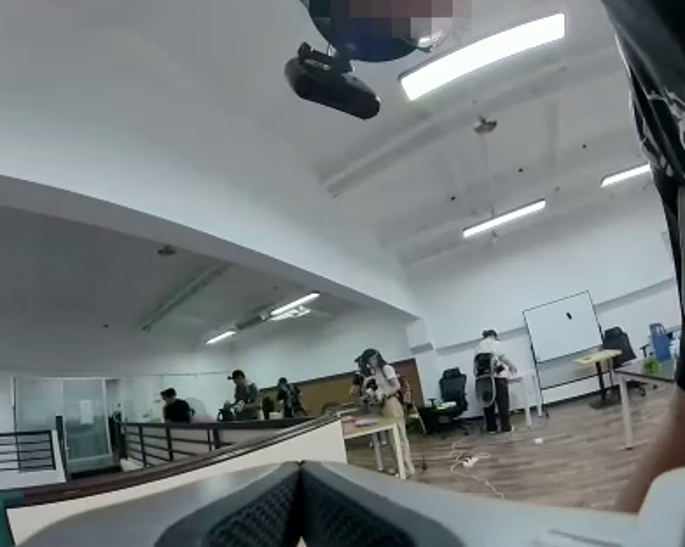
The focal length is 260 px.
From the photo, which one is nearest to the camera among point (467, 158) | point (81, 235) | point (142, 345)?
point (81, 235)

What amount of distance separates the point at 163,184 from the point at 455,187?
371.7 cm

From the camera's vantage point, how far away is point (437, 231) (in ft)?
14.314

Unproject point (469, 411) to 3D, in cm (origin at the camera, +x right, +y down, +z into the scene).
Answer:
(229.9, 229.7, 402.4)

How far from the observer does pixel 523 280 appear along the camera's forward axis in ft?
13.882

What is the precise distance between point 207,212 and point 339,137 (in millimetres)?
1944

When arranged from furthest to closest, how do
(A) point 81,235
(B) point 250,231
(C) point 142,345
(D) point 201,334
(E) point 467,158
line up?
(D) point 201,334
(C) point 142,345
(E) point 467,158
(A) point 81,235
(B) point 250,231

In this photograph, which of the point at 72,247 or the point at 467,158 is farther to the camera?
the point at 467,158

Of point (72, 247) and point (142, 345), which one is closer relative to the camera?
point (72, 247)

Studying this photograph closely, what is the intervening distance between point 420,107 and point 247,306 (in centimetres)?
430.9

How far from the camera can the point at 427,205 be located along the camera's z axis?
13.298ft

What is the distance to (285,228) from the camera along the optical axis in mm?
2092

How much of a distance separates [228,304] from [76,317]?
283.4 cm

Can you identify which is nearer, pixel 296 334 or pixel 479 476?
pixel 479 476

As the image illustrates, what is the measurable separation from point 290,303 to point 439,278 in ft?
9.135

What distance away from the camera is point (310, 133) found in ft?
8.858

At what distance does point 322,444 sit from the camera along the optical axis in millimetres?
1300

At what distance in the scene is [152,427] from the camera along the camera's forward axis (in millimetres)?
2892

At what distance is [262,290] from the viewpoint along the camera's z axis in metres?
4.645

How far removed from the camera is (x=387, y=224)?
4267 mm

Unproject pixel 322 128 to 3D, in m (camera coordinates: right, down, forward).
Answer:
(-0.177, -1.509, 2.684)

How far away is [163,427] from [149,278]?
218.7 cm

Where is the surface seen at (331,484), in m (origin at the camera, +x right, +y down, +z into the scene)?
(-0.002, 0.069, 0.069)
